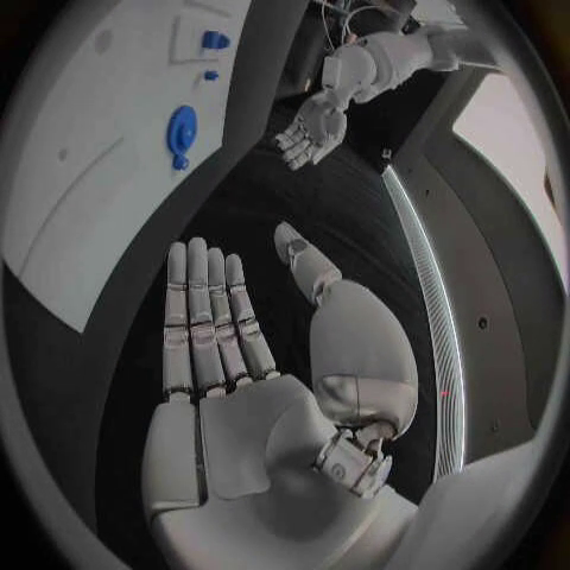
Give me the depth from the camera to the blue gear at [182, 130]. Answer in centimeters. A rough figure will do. Around 15 cm.
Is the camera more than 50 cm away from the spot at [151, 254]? No.
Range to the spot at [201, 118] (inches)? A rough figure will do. Around 8 in.
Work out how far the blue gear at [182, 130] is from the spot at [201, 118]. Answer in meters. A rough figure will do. Around 0.07 m.
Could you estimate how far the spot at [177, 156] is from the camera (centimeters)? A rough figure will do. Around 18 cm.
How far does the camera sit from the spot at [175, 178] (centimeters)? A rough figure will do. Around 21 cm.
